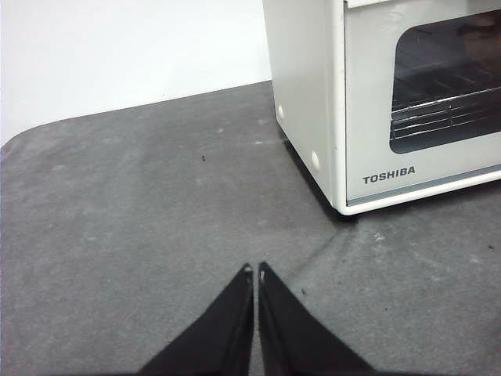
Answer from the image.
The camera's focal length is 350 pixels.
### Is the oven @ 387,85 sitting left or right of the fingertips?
Right.

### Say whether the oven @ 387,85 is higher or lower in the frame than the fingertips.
Higher.

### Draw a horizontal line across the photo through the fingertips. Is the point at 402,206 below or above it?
Above.

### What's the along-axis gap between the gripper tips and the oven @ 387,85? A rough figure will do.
0.13 m.

